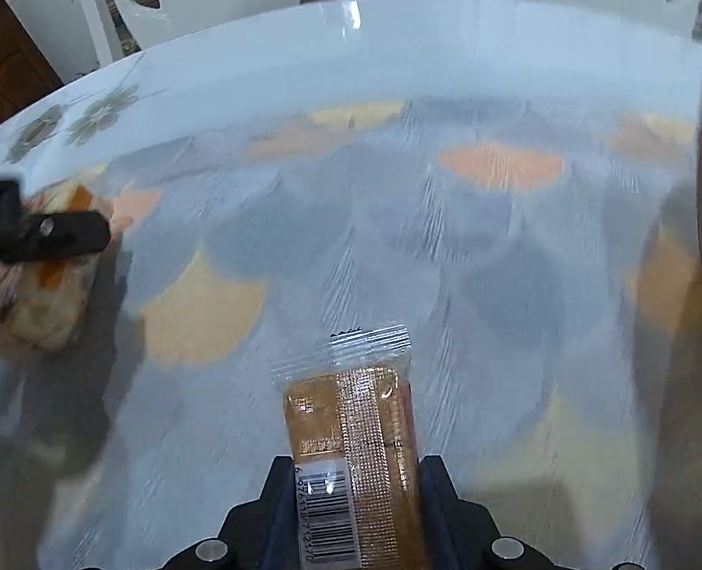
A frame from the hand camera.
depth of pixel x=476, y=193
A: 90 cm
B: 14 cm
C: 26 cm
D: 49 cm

B

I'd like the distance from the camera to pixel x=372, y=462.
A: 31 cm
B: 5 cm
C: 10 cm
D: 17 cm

C

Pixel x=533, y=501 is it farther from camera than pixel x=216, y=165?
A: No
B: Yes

A

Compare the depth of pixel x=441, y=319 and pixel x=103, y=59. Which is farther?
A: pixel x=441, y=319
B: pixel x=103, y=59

B

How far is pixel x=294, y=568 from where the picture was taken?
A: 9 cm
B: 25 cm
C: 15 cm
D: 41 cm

A

